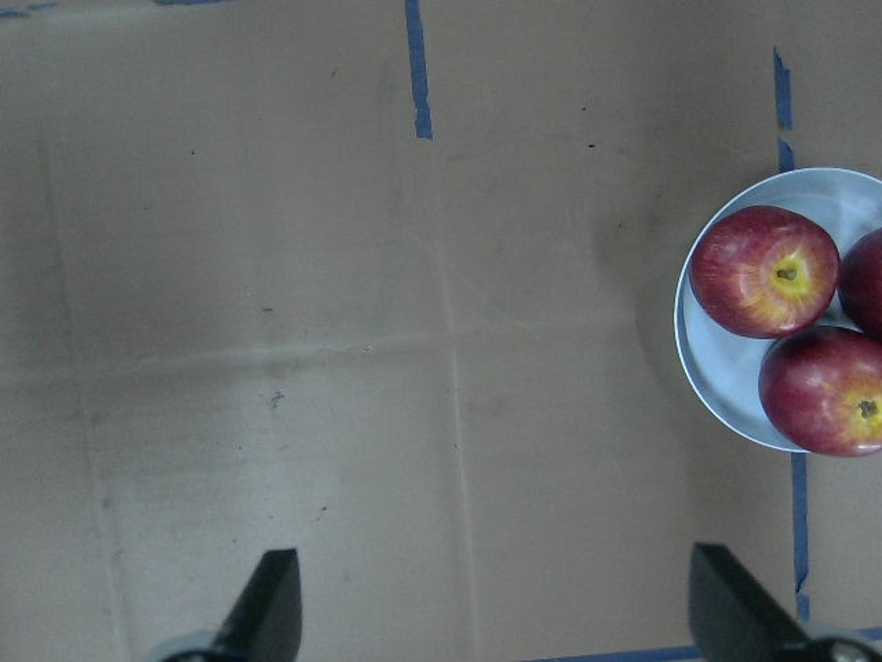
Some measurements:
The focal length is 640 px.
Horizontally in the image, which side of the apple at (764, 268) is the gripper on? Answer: Left.
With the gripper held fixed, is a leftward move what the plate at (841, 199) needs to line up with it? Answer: Yep.
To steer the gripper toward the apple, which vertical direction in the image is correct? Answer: Up.
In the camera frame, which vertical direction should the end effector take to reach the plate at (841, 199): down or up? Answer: Up.
